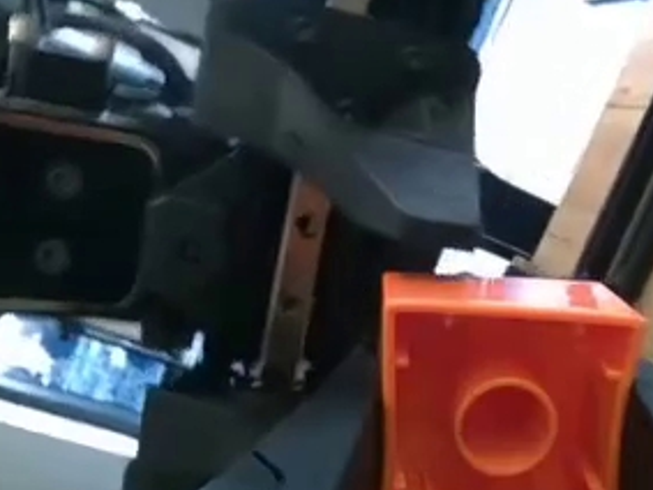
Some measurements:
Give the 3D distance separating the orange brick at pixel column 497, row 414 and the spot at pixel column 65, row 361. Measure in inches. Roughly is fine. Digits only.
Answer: 140
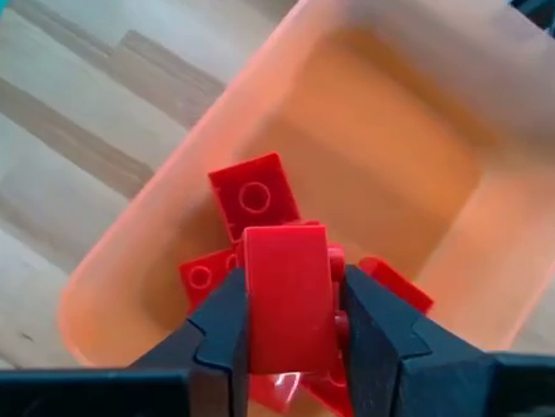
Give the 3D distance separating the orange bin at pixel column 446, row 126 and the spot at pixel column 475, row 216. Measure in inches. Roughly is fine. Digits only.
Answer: 2
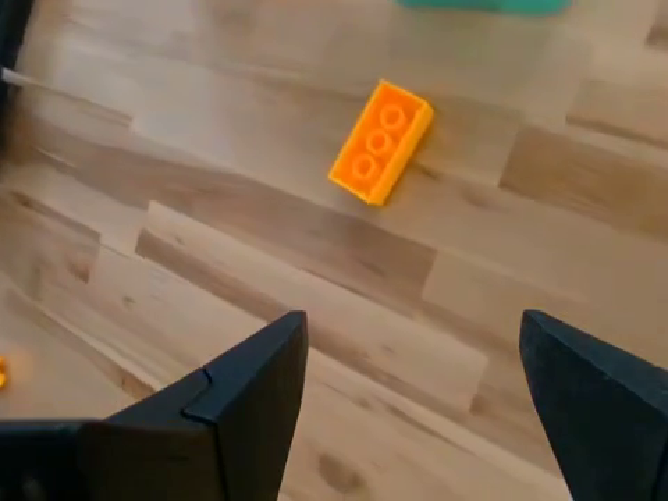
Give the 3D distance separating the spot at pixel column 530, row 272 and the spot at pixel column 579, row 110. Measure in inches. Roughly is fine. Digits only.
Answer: 4
